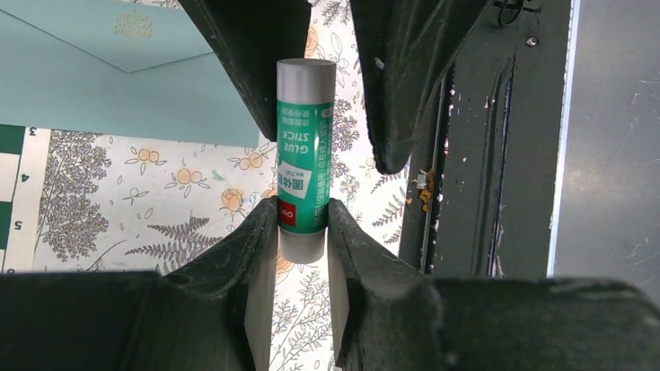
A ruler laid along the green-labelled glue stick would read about 7.3 cm.
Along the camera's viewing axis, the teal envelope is 31.1 cm out.
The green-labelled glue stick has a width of 1.8 cm.
